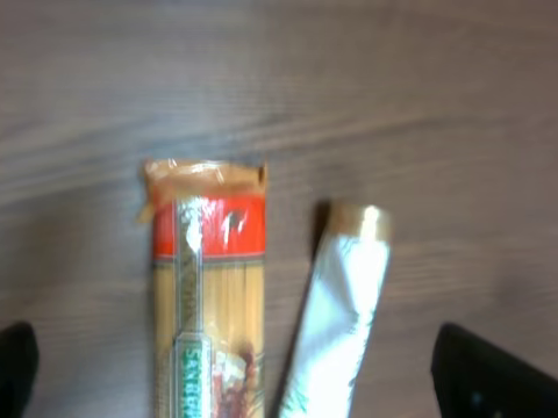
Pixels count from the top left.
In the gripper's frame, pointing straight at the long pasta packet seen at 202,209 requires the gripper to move down.
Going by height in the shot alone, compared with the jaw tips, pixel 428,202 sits higher.
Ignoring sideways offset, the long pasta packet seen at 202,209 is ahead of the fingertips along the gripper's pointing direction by 164 mm.
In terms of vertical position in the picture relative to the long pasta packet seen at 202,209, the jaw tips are further down.
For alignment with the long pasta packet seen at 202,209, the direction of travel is left.
